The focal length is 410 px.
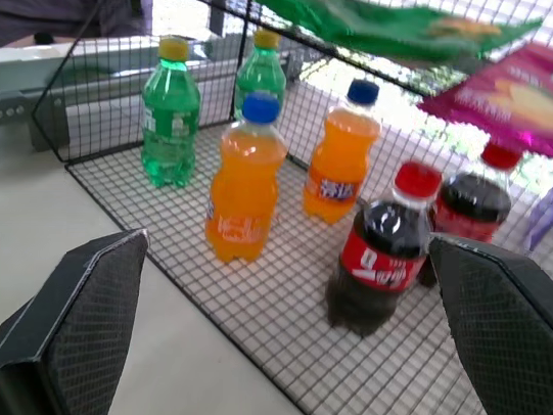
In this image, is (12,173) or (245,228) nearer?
(245,228)

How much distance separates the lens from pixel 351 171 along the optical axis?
1.371ft

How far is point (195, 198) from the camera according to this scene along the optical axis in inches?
18.10

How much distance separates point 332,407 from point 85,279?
0.900 feet

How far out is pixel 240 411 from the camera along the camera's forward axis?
0.28 metres

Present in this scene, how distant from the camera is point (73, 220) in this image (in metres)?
0.39

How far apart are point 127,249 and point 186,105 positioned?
1.138 feet

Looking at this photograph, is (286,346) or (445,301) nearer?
(445,301)

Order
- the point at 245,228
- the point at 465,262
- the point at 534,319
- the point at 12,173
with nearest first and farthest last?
the point at 534,319
the point at 465,262
the point at 245,228
the point at 12,173

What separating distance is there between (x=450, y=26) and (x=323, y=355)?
27.9 cm

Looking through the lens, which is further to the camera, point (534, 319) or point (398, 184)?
point (398, 184)

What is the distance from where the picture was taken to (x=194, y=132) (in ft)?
1.43

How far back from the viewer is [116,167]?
476 mm

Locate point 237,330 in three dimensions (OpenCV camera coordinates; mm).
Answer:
(-32, 102, 332)

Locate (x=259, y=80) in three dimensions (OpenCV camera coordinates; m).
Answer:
(-0.020, -0.149, 0.475)

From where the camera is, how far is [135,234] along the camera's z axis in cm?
9.3

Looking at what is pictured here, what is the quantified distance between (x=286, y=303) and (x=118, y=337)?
0.980ft

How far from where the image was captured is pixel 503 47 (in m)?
0.28

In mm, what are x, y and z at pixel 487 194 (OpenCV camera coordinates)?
(183, -11, 357)

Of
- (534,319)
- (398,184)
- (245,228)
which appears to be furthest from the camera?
(245,228)

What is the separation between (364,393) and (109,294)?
0.28 m

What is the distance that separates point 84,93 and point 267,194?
28.4cm

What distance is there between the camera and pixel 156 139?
0.42 meters
